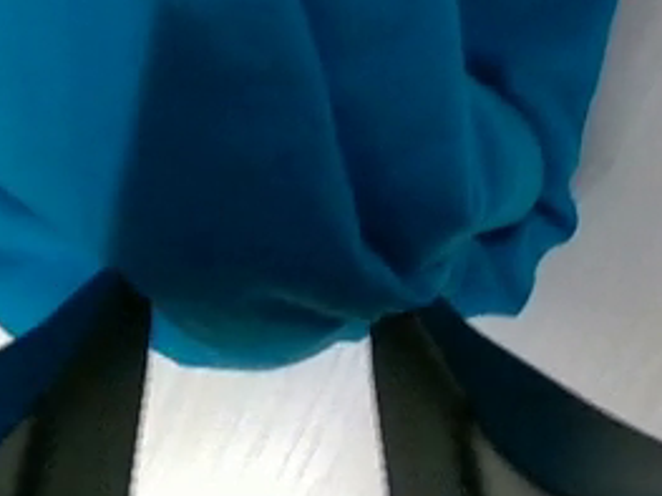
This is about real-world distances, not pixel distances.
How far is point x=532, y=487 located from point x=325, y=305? about 6.4 centimeters
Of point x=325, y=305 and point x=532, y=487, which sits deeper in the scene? point x=325, y=305
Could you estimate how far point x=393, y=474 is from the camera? about 12.5 centimeters
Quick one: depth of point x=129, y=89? about 12.0 centimeters
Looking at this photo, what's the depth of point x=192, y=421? about 21.4 centimeters
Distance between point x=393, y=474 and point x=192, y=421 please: about 9.7 centimeters
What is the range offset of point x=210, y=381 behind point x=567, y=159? about 5.0 centimeters
